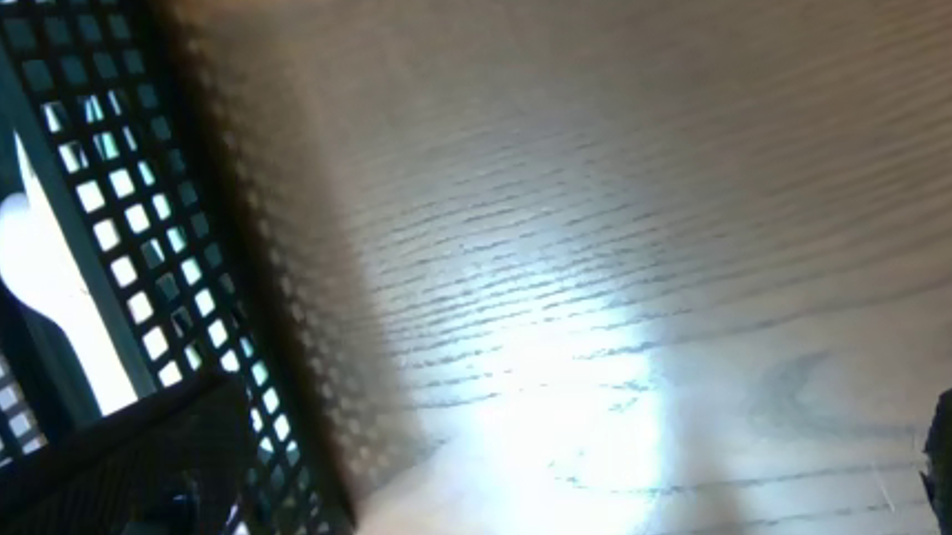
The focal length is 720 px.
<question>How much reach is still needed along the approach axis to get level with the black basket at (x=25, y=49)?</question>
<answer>11.8 centimeters</answer>
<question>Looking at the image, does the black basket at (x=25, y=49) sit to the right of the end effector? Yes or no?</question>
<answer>No</answer>
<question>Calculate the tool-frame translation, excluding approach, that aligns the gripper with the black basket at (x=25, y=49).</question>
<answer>15.3 centimeters left, 2.1 centimeters up</answer>
